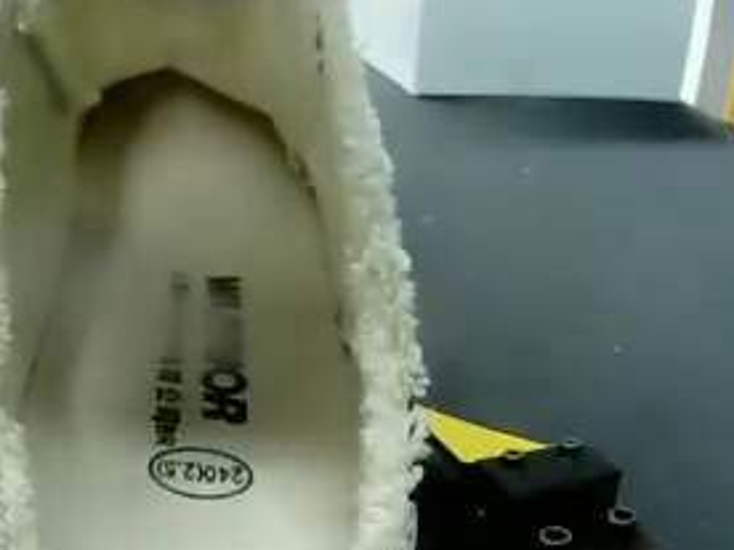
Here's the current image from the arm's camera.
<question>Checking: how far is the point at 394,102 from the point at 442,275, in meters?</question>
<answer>Roughly 0.173 m in a straight line.</answer>
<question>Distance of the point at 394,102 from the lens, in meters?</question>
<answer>0.331 m.</answer>
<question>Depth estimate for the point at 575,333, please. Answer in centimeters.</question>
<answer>17.4 cm.</answer>
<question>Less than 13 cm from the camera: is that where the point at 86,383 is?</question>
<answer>Yes</answer>
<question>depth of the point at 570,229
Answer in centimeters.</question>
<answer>Approximately 22.9 cm.</answer>
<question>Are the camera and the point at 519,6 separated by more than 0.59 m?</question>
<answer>No</answer>
